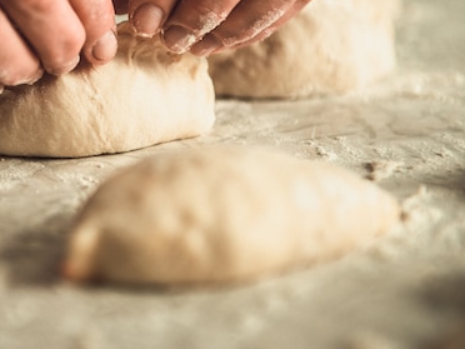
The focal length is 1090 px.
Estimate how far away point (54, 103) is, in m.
0.453
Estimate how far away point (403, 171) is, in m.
0.431
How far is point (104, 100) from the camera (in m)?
0.455
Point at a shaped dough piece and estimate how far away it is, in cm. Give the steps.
Pixel: (221, 219)
Opposite edges: (71, 234), (394, 199)
Apparent size = √((394 − 71)² + (234 − 199)²) = 325 px
Physical size ≈ 10.5 cm
Distance = focal length × physical size / apparent size = 1090 × 10.5 / 325 = 35.2 cm
